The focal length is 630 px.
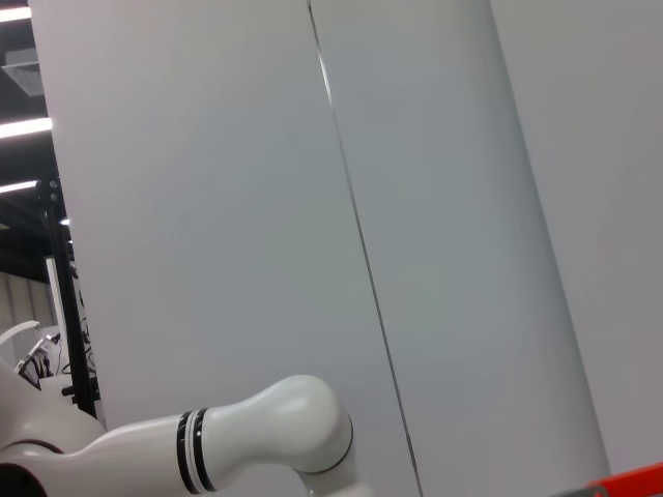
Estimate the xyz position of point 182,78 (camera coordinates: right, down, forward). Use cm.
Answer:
(-22.6, -25.4, 92.1)

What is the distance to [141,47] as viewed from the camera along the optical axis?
92.5 cm

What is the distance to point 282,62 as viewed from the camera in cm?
92.8

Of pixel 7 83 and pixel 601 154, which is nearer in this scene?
pixel 601 154

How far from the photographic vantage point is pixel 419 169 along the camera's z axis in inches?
35.87

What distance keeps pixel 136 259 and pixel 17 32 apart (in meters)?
3.274

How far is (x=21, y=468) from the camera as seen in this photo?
0.490 metres

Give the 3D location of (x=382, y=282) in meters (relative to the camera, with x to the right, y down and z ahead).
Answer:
(0.063, 0.043, 0.886)

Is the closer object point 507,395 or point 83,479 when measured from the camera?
point 83,479

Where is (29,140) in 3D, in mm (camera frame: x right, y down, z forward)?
(-1928, -700, 3961)

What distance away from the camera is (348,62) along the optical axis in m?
0.930

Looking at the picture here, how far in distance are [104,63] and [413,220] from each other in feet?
1.653

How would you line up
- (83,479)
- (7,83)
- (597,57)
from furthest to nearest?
1. (7,83)
2. (597,57)
3. (83,479)

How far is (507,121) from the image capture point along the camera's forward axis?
36.45 inches

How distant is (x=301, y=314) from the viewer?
2.869 ft

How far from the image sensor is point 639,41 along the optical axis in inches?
29.64

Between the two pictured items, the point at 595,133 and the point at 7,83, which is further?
the point at 7,83

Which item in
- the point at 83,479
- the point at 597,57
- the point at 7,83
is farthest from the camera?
the point at 7,83

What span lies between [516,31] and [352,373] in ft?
1.751

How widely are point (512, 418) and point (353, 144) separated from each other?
0.447 metres

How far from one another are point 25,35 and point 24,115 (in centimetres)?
57.4

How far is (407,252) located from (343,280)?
0.329 ft

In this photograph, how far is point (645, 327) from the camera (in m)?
0.765
